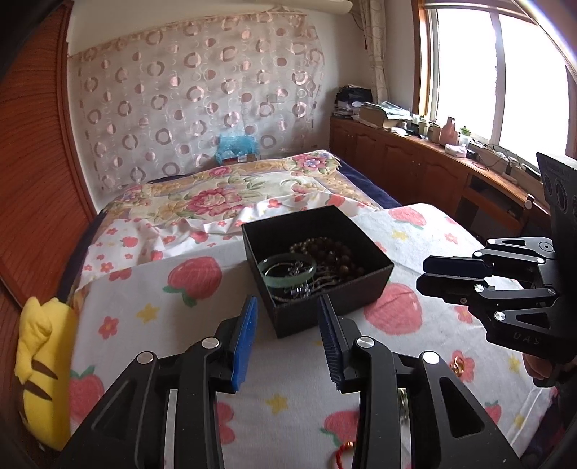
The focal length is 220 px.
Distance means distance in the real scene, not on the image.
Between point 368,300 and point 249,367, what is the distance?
144mm

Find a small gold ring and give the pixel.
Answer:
[457, 364]

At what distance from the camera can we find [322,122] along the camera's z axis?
198.0 cm

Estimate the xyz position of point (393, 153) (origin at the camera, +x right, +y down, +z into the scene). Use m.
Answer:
(0.789, -0.683, 1.423)

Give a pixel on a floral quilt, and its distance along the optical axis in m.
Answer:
(216, 198), 1.025 m

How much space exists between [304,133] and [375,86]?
873 millimetres

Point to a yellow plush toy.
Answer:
(39,361)

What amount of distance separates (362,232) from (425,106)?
2020mm

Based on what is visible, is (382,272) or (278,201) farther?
(278,201)

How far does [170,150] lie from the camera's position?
5.335 feet

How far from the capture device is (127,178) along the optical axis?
5.171 ft

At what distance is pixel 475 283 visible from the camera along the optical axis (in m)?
0.106

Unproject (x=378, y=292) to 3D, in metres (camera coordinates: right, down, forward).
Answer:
(0.099, 0.051, 0.226)

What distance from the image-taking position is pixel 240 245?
1.048ft

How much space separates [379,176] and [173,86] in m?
1.891

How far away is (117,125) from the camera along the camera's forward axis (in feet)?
4.129

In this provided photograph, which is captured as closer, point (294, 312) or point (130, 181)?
point (294, 312)

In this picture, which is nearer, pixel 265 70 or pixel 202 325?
pixel 202 325

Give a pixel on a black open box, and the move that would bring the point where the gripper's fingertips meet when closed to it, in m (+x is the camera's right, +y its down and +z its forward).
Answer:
[364, 285], offset (0.073, 0.003, 0.070)

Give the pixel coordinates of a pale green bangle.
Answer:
(287, 269)

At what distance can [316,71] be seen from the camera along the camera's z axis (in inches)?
63.53

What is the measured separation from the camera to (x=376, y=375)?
0.188 ft
